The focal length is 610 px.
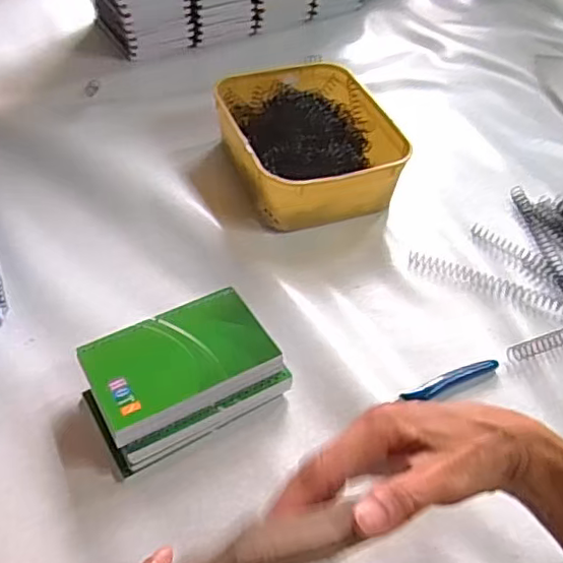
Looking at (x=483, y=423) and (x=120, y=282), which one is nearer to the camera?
(x=483, y=423)

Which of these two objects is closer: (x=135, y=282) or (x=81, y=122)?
(x=135, y=282)

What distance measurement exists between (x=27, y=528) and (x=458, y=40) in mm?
856

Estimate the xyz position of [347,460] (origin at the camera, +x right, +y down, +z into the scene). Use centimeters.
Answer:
(3.2, 8.8, 30.4)

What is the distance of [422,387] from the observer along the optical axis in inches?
19.19

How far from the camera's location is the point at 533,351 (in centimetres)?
52.0

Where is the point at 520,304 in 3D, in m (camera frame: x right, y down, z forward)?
(0.214, 0.020, 0.555)

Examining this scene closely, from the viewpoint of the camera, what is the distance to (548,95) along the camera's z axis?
80.0cm

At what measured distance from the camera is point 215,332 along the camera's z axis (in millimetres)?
463

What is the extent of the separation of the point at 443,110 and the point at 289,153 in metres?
0.293

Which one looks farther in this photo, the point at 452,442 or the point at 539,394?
the point at 539,394

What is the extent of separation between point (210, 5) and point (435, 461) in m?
0.704

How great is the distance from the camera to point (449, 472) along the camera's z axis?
0.292 meters

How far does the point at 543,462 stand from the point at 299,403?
0.645 ft

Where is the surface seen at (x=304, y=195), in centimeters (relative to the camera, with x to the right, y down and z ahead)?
(2.1, -7.8, 55.6)

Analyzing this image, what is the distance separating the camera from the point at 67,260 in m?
0.559

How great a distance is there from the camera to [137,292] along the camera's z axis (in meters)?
0.543

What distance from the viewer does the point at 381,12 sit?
929mm

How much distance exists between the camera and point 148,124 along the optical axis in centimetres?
70.9

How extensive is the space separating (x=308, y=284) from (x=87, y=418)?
0.705 feet

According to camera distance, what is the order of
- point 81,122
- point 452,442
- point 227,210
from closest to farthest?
point 452,442 → point 227,210 → point 81,122

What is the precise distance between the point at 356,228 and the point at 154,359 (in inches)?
10.62

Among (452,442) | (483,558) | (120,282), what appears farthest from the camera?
(120,282)
